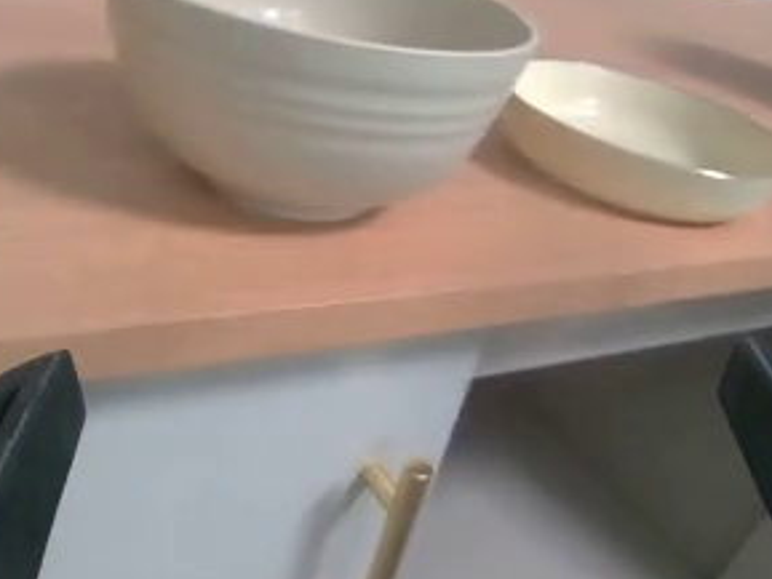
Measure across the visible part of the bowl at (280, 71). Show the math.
True size ≈ 12.3 cm
Endpoints: (111, 22), (486, 132)
Size in the image = sqrt((486 - 111)^2 + (132 - 22)^2) = 391 px
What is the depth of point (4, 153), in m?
0.29
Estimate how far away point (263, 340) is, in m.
0.26
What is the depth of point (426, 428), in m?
0.36
